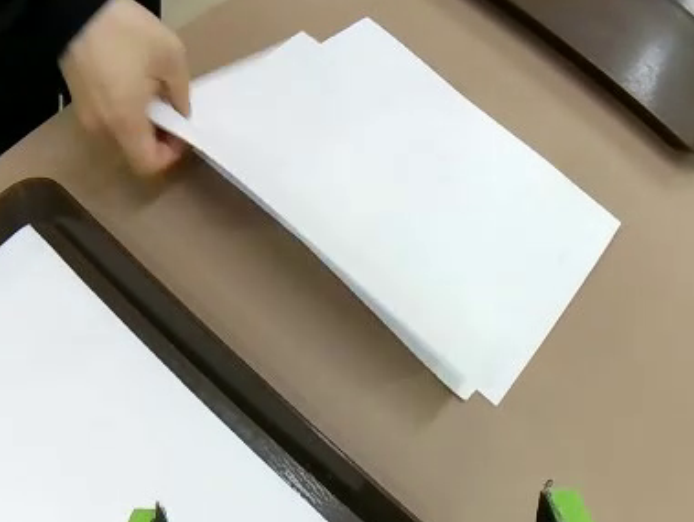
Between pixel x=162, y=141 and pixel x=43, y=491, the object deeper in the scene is pixel x=162, y=141.
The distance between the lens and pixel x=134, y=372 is 409 mm.
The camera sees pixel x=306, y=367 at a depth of 439 mm.
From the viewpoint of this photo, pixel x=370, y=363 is 450 mm away.
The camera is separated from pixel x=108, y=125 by 415 mm.
